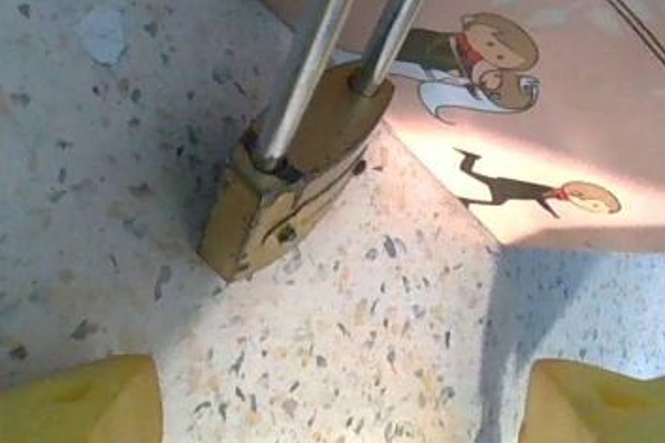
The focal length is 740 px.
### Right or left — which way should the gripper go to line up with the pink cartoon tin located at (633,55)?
right

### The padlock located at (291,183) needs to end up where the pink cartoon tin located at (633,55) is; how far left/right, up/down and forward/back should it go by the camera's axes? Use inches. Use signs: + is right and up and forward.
(1.9, 0.7, 0.3)

